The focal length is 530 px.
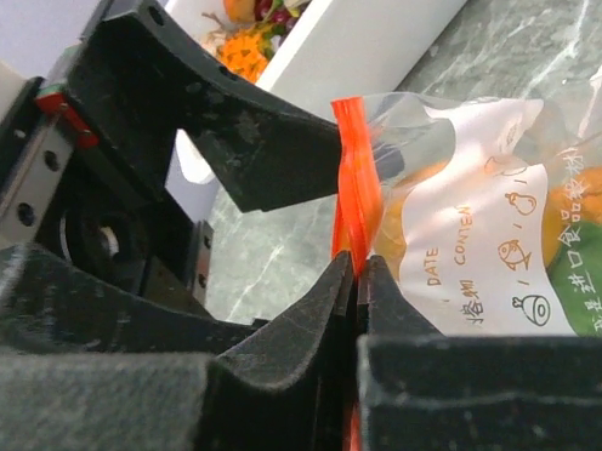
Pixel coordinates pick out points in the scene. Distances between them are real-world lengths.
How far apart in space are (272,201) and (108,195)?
7.4cm

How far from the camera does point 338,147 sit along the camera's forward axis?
0.215 metres

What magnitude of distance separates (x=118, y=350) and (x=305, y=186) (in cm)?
12.8

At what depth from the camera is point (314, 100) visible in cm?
47.9

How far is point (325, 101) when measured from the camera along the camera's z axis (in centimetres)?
48.7

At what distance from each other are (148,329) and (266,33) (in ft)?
1.665

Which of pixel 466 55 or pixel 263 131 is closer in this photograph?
pixel 263 131

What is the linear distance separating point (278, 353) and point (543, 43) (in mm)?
409

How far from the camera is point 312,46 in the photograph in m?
0.423

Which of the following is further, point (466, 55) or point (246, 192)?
point (466, 55)

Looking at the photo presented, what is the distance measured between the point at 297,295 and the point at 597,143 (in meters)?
0.347

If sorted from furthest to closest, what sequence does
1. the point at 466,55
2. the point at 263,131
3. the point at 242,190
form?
1. the point at 466,55
2. the point at 242,190
3. the point at 263,131

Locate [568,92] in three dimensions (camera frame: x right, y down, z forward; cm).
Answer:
(20.3, -10.1, 37.1)

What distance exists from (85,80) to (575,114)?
1.088 ft

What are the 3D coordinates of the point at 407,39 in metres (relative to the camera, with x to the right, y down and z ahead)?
(0.098, -0.172, 0.469)

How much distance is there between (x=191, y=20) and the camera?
0.686m

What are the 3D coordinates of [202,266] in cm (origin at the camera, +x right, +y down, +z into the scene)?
(-3.8, 1.6, 21.8)

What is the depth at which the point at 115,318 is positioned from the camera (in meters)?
0.118

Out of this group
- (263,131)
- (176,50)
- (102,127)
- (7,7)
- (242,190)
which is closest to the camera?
(102,127)

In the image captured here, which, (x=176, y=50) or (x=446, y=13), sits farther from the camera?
(x=446, y=13)

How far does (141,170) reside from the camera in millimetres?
182

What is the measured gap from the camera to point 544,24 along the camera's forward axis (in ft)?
1.316

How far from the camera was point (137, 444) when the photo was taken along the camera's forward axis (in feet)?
0.110
